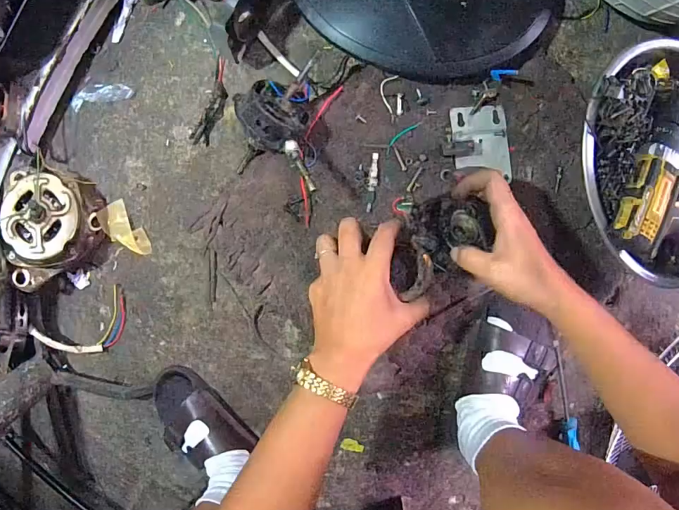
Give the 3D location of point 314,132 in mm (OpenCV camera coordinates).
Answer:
(-30, -143, 496)

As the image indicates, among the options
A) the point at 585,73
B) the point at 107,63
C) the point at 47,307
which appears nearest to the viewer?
the point at 585,73

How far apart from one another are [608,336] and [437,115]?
1.018ft

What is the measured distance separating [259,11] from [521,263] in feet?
1.380

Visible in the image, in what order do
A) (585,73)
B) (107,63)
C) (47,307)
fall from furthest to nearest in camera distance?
(47,307)
(107,63)
(585,73)

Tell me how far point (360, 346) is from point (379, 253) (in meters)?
0.085

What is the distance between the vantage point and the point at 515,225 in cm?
34.6

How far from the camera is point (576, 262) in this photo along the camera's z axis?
0.509 metres

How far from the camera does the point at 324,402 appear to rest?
0.343 meters

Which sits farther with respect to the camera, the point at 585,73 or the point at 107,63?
the point at 107,63

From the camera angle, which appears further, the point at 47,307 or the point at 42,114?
the point at 47,307

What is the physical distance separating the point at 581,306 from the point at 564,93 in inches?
11.55

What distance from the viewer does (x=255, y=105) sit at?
16.72 inches

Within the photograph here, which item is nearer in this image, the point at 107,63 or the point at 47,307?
the point at 107,63

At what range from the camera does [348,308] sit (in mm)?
379

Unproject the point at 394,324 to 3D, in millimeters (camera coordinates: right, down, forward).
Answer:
(49, 62, 386)

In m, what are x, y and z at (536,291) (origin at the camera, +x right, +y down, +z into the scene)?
(0.159, 0.030, 0.327)

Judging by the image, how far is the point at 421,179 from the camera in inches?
19.54

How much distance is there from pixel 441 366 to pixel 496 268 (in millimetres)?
257

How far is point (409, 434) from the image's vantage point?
1.924 ft

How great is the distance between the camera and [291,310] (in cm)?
55.1

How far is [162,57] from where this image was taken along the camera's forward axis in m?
0.498

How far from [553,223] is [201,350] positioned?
498 mm
